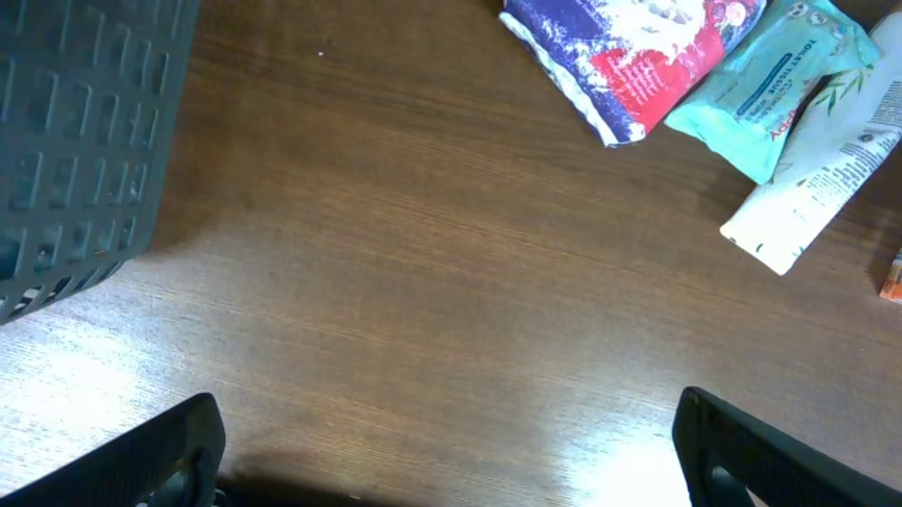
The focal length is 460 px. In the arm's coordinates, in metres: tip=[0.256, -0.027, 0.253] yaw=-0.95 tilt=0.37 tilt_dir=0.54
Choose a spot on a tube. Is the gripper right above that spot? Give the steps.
Tube: at (843, 140)
Where the gripper would land: (440, 269)
Offset right in the picture ≈ 0.281 m
Offset up in the picture ≈ 0.098 m
Picture right, in the arm's axes = (cos(yaw), sin(yaw)) = (cos(-0.95), sin(-0.95)) = (0.582, -0.813)
Picture up, in the arm's axes = (-sin(yaw), cos(yaw)) = (0.813, 0.582)
Move = offset right · picture right + offset up · picture up = 0.281 · (0.582, -0.813) + 0.098 · (0.813, 0.582) = (0.243, -0.171) m
Goal = tip + move = (0.256, -0.027) + (0.243, -0.171) = (0.499, -0.198) m
Length of the move = √(0.243² + (-0.171)²) = 0.297 m
Lined up (within 0.02 m)? 0.297 ≥ 0.02, so no
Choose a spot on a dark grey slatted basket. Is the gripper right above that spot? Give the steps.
Dark grey slatted basket: at (92, 51)
Where the gripper would land: (440, 269)
Offset right in the picture ≈ -0.177 m
Offset up in the picture ≈ 0.123 m
Picture right, in the arm's axes = (cos(yaw), sin(yaw)) = (cos(-0.95), sin(-0.95)) = (0.582, -0.813)
Picture up, in the arm's axes = (-sin(yaw), cos(yaw)) = (0.813, 0.582)
Move = offset right · picture right + offset up · picture up = -0.177 · (0.582, -0.813) + 0.123 · (0.813, 0.582) = (-0.003, 0.215) m
Goal = tip + move = (0.256, -0.027) + (-0.003, 0.215) = (0.253, 0.188) m
Length of the move = √((-0.003)² + 0.215²) = 0.215 m
Lined up (within 0.02 m)? 0.215 ≥ 0.02, so no
